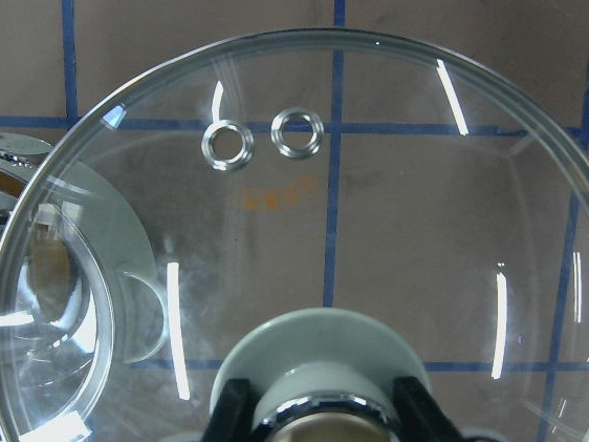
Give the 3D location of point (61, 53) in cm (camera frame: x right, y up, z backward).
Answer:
(-20.9, 15.1, -43.1)

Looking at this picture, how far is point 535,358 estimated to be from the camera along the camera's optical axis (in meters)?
0.485

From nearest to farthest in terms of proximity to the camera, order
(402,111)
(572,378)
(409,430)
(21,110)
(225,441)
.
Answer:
(225,441)
(409,430)
(402,111)
(21,110)
(572,378)

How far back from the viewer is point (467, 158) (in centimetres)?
43.4

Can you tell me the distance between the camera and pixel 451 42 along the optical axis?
1.443 ft

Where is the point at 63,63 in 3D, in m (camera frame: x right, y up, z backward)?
(-0.208, 0.142, -0.433)

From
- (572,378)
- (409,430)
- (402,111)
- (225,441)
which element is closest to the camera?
(225,441)

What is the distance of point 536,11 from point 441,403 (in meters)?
0.358

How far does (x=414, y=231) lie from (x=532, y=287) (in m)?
0.126

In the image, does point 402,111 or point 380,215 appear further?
point 380,215

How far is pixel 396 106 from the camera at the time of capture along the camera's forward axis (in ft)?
1.334

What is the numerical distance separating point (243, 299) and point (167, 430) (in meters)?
0.124

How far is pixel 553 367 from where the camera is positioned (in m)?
0.485

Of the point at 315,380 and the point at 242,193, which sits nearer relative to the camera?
the point at 315,380

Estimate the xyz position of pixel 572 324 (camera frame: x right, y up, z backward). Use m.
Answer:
(0.270, -0.101, -0.472)

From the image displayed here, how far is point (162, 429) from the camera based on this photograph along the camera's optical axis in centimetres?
36.4

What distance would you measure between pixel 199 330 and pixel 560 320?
34.5 cm

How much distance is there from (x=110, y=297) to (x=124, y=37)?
0.233 metres

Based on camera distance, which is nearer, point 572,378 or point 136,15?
point 136,15

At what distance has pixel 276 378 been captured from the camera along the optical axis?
14.5cm

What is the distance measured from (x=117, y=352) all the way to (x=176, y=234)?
102mm

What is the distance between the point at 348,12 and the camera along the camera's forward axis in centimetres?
43.3

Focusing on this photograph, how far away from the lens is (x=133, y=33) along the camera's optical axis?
430 millimetres
